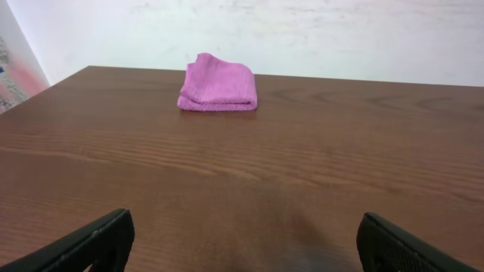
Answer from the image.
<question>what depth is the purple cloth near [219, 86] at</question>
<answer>Roughly 49.4 centimetres from the viewpoint.</answer>
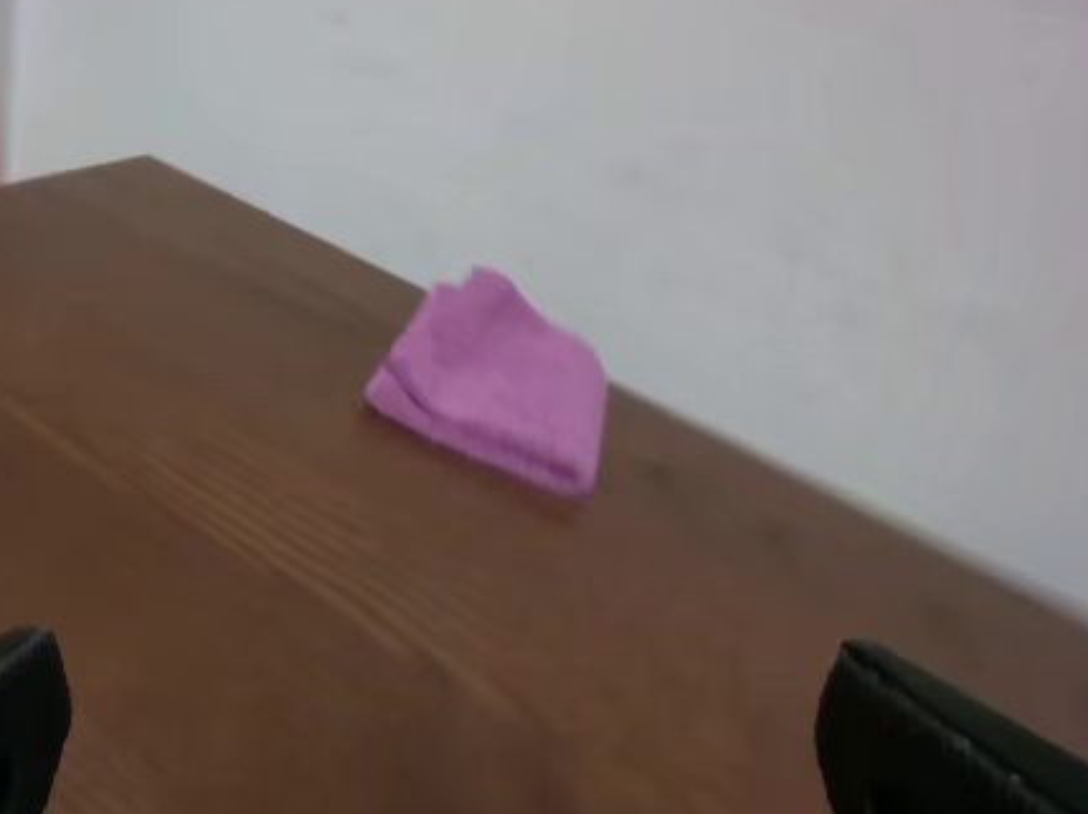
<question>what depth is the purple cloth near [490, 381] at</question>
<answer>Roughly 54.4 centimetres from the viewpoint.</answer>
